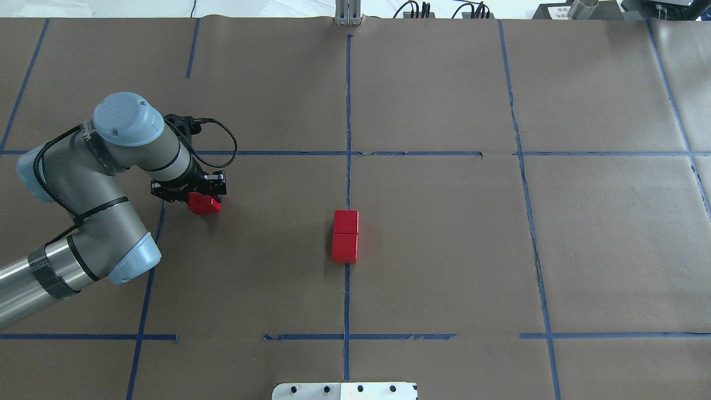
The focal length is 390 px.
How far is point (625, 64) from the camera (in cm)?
98.4
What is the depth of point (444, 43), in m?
1.01
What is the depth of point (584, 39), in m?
1.02
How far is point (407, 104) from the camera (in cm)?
94.6
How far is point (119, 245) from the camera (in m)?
0.54
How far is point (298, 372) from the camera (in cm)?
73.3
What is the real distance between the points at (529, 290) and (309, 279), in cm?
44.9
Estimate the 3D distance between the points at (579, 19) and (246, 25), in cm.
89.1
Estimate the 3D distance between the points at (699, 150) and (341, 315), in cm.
90.3
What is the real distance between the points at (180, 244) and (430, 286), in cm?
52.9
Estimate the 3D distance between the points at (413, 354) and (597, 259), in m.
0.44
